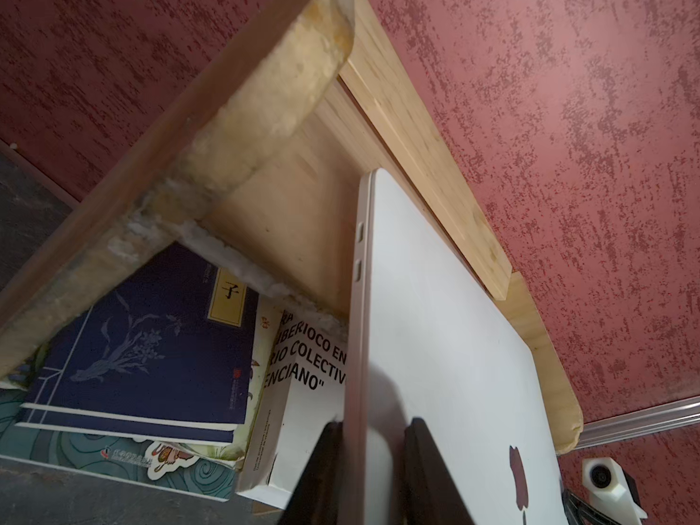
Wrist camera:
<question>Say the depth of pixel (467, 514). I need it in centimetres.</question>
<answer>6.1 centimetres.</answer>
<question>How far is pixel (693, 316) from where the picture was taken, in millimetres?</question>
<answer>482 millimetres.</answer>
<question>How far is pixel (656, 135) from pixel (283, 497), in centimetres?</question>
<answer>52.2 centimetres.</answer>
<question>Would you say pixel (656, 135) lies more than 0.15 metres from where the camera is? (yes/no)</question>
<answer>Yes.</answer>
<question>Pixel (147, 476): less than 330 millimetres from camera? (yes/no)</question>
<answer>Yes.</answer>
